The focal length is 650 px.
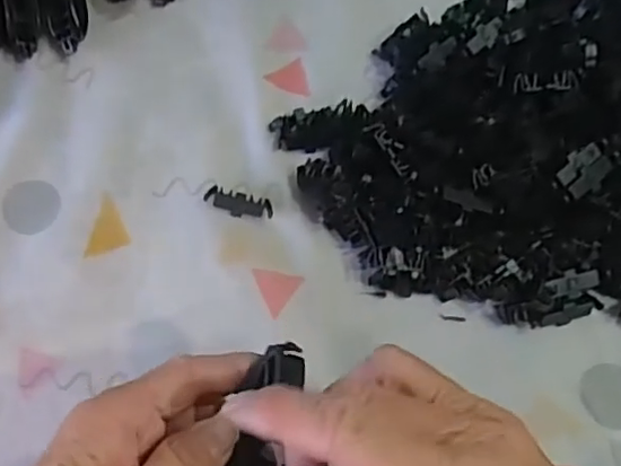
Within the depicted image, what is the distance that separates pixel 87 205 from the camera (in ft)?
1.123

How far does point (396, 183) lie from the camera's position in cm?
35.2

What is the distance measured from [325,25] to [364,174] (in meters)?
0.103

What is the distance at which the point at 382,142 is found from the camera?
352 mm

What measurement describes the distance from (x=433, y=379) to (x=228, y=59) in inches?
9.22

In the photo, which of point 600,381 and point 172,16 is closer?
point 600,381

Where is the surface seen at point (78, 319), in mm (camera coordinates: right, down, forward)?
(-119, 44, 318)

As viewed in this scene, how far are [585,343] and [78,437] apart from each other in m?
0.250

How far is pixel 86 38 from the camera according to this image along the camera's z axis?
385mm

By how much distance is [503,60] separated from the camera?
376 mm

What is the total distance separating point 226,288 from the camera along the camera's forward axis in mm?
329

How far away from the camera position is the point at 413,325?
336 mm

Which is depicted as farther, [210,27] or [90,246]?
[210,27]

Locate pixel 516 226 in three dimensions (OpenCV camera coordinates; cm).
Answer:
(10.1, -0.2, 34.5)

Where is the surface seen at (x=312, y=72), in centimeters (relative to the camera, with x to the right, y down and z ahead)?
(-0.1, -9.1, 39.0)

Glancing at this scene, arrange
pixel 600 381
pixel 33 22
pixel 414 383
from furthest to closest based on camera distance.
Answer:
pixel 33 22 → pixel 600 381 → pixel 414 383

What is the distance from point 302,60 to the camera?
393mm

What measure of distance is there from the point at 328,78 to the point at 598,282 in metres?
0.180

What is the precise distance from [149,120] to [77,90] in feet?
0.156

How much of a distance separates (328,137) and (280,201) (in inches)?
1.80

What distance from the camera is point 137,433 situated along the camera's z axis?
222 mm

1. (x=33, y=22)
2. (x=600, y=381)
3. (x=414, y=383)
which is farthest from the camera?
(x=33, y=22)

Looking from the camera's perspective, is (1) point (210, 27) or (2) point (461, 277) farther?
(1) point (210, 27)
